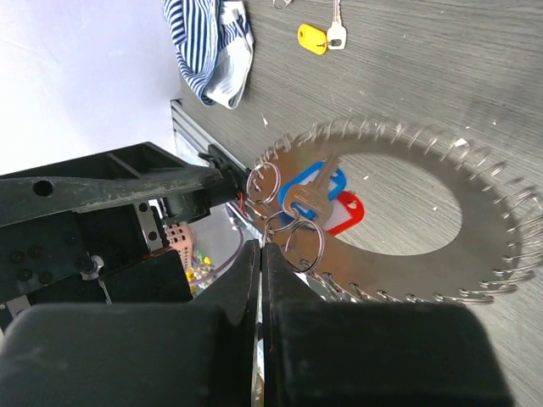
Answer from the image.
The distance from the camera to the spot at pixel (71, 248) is 7.1 inches.
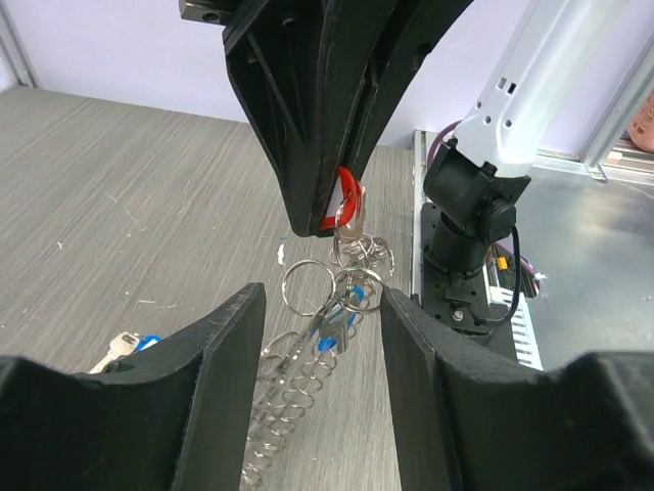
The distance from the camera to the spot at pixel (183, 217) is 19.6 inches.
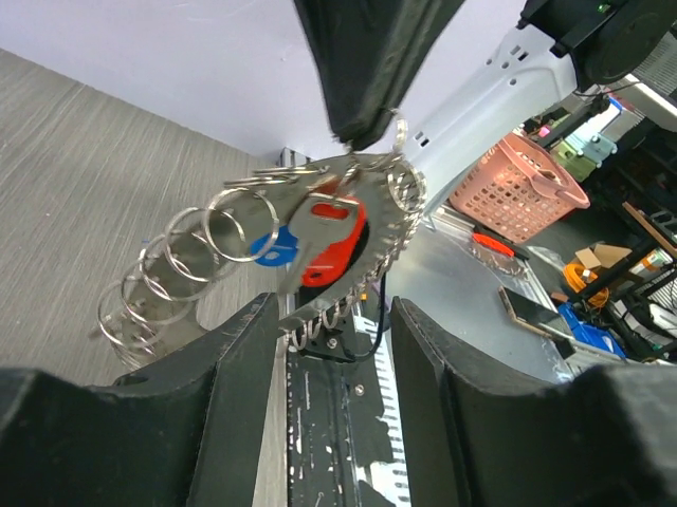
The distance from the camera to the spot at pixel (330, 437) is 14.6 inches.
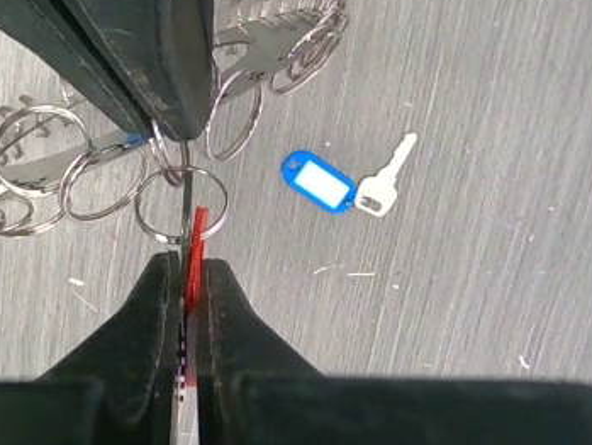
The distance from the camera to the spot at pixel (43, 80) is 13.1 inches.
